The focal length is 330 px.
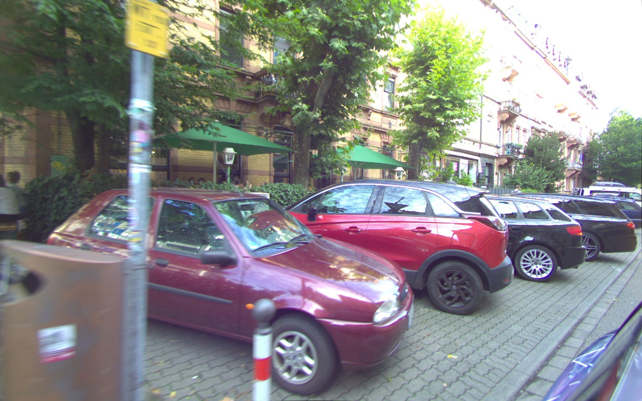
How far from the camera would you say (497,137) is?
28109 mm

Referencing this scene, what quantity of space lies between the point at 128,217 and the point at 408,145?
1439 centimetres

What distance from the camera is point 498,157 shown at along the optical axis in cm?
2831

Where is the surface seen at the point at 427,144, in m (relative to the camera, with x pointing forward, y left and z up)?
(13.96, -4.67, 2.11)

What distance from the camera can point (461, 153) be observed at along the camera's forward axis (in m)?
23.7

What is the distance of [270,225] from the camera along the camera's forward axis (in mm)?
3640

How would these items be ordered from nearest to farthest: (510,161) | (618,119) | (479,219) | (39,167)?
(479,219) < (39,167) < (510,161) < (618,119)

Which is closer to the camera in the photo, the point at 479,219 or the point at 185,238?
the point at 185,238

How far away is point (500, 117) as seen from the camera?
93.0 feet

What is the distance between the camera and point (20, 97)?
4573 millimetres

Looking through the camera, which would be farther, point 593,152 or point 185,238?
point 593,152

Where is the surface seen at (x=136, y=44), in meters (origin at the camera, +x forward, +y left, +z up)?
(1.28, 0.69, 0.57)

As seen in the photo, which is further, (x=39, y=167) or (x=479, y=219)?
(x=39, y=167)

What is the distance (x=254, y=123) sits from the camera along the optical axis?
1275 centimetres

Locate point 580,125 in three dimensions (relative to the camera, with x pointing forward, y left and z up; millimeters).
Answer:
(48934, -38940, 10110)

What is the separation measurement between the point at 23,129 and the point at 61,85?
438 centimetres

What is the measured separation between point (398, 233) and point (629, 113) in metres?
60.2

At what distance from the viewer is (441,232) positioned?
4.09 metres

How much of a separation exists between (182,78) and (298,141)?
931 cm

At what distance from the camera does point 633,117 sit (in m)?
44.7

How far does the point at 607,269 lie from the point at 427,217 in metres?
5.30

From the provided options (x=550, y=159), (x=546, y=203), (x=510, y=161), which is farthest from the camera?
(x=510, y=161)

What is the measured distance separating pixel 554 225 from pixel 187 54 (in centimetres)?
646
